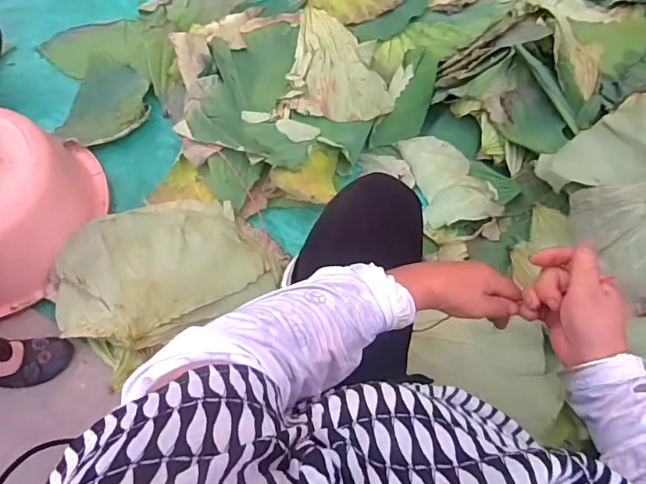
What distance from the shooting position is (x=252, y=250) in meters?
0.980

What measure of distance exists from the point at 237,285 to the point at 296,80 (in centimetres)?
45.0

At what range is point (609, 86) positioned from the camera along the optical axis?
45.08 inches

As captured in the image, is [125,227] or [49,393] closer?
[49,393]

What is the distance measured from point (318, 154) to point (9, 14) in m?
1.040

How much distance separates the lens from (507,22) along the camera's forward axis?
3.672 ft

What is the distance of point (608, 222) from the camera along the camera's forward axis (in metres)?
0.873

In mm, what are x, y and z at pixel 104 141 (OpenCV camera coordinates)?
(-501, -229, 1121)

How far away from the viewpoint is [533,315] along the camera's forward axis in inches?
19.33

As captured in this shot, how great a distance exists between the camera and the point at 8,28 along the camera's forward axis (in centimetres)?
130.9

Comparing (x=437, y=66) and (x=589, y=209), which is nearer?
(x=589, y=209)

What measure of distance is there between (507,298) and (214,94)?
0.841m

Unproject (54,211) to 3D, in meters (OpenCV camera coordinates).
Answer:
(-0.513, -0.059, 0.932)

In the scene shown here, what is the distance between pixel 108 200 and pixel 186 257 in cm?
25.4

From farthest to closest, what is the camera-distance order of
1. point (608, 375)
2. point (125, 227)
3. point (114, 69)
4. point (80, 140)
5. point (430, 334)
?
point (114, 69), point (80, 140), point (125, 227), point (430, 334), point (608, 375)

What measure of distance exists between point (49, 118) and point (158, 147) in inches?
11.38

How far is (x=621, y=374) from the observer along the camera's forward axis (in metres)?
0.419

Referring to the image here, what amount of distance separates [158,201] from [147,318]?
309mm

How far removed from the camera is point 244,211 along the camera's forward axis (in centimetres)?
103.6

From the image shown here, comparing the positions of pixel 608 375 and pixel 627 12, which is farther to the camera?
pixel 627 12

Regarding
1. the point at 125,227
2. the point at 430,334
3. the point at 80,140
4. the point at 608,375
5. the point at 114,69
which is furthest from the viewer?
the point at 114,69

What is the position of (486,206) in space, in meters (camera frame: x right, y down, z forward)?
(0.336, -0.073, 1.036)

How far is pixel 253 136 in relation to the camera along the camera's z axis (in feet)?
3.300
